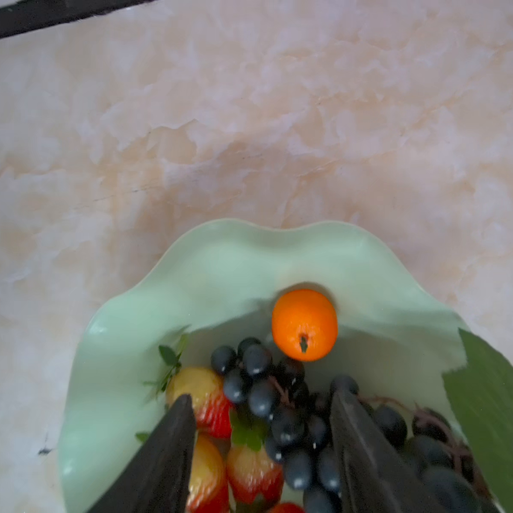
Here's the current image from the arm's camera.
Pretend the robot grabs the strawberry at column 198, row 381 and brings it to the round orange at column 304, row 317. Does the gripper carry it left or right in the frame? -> right
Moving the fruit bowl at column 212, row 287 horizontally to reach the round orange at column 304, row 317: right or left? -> right
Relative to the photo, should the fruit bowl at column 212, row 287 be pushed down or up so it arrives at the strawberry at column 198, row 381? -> down
